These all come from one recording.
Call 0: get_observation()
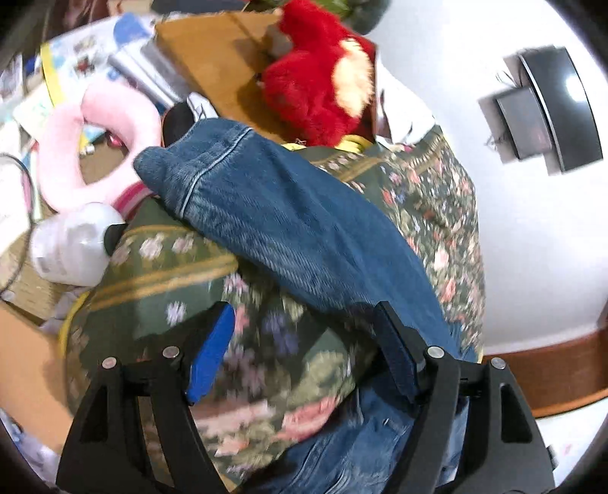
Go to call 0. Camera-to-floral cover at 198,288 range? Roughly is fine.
~10 cm
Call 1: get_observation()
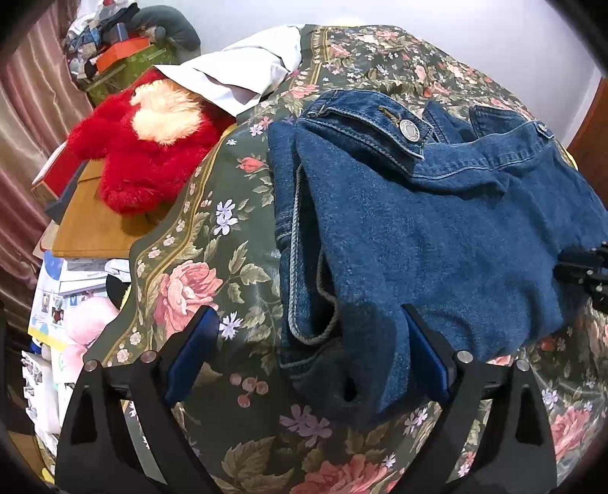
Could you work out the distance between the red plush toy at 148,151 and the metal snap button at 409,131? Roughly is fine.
~28 cm
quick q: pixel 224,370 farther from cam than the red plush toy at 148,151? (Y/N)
N
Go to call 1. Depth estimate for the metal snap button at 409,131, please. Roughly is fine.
~13 cm
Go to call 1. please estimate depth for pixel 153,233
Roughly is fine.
~18 cm
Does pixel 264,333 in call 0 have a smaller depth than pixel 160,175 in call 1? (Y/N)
Y
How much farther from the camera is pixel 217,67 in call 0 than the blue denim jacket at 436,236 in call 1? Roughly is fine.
12 cm
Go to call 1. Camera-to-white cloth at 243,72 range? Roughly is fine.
~30 cm
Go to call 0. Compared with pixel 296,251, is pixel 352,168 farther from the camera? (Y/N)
Y
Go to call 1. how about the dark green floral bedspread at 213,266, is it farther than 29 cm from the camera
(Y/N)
N
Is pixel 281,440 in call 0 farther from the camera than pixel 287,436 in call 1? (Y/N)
Y
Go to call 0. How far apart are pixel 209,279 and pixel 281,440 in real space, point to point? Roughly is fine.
~11 cm
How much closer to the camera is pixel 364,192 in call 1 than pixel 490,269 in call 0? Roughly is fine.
126 cm
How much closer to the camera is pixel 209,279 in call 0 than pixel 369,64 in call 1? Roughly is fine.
22 cm
